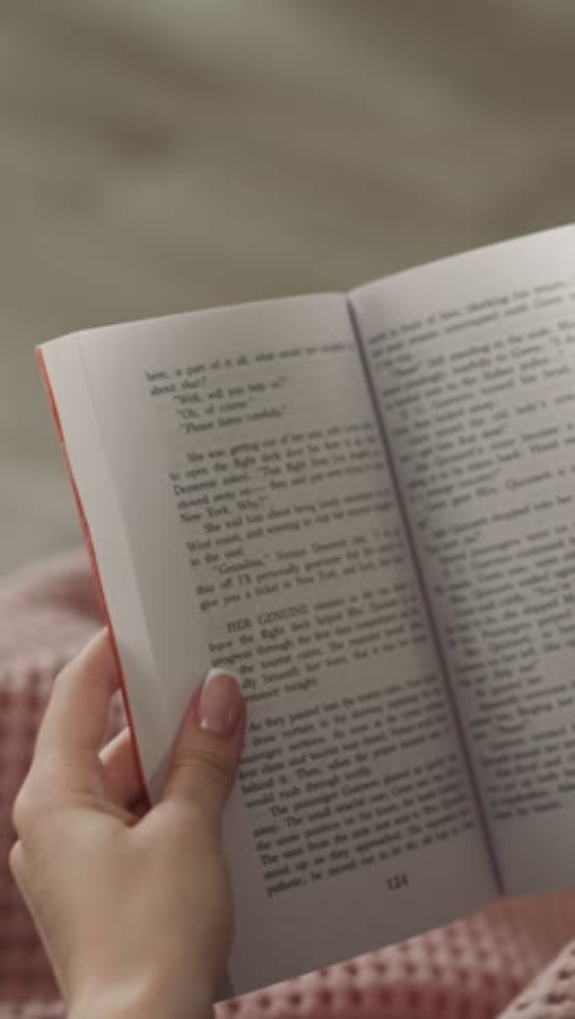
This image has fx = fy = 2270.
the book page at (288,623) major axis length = 17.2 centimetres
